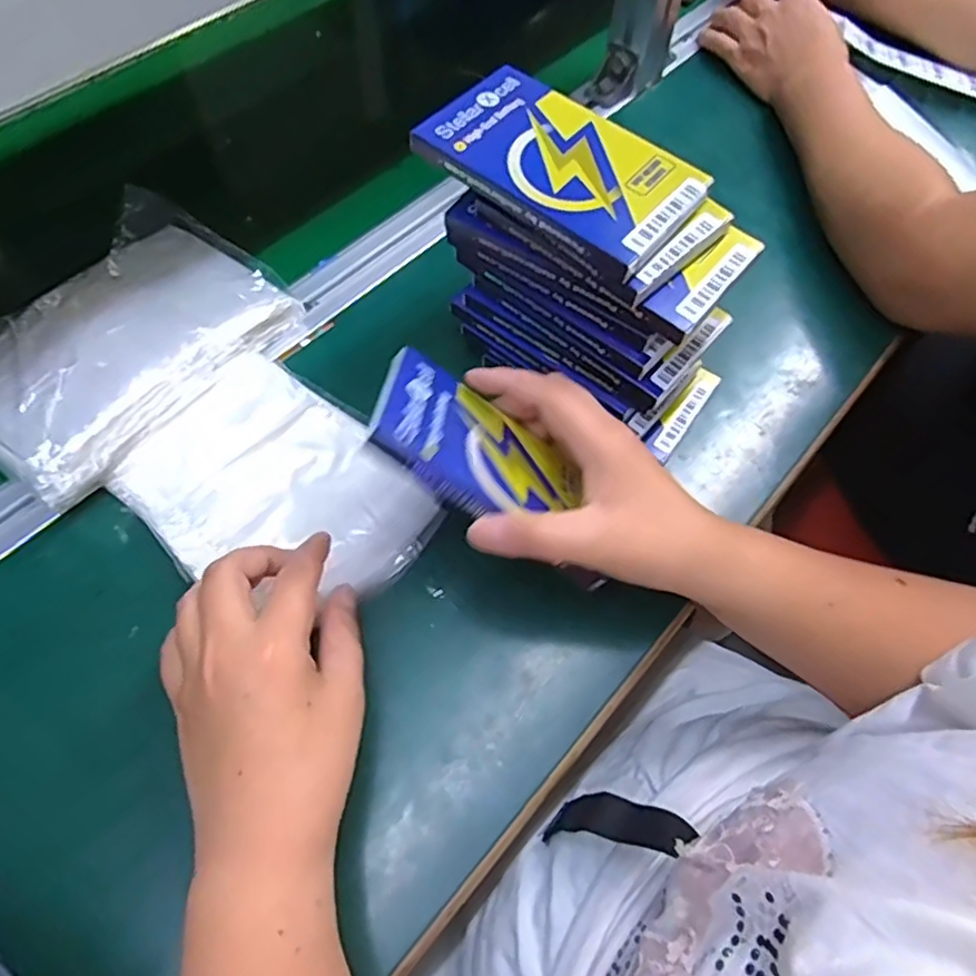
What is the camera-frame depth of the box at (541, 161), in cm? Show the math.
Opposite edges: (460, 94), (672, 234)
Physical span parallel to the image plane ≈ 12.7 cm
Span in the image = √((672 - 460)² + (234 - 94)²) = 254 px
Focal length ≈ 670 px
Distance from the camera = focal length × physical span / span in the image = 670 × 12.7 / 254 = 33.5 cm
